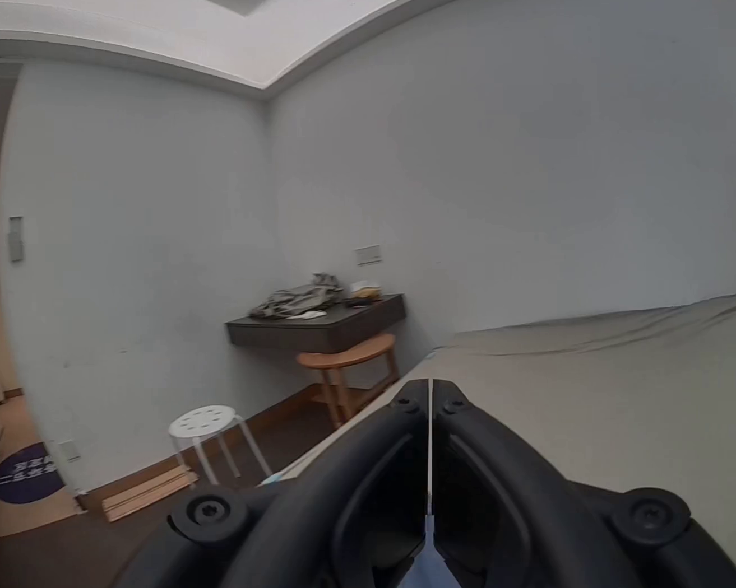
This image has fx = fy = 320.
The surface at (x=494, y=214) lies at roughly 54.9in from the camera.
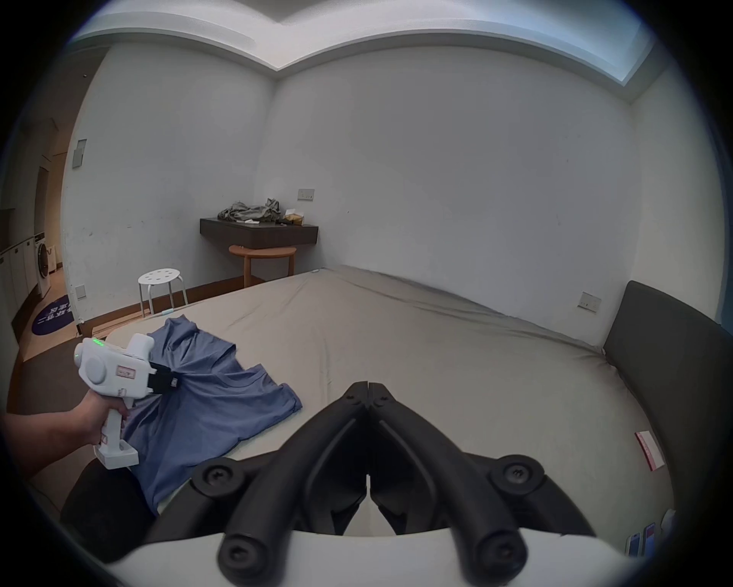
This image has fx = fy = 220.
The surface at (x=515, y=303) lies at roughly 44.1in from the camera.
